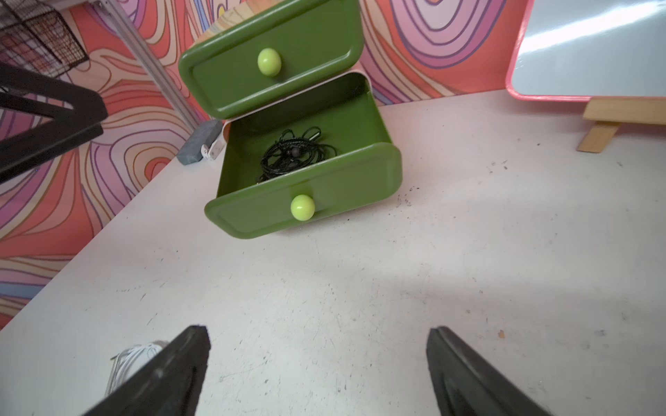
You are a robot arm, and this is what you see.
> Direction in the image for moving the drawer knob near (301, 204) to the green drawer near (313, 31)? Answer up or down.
up
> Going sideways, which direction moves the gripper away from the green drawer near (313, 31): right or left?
right
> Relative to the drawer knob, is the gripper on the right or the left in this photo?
right
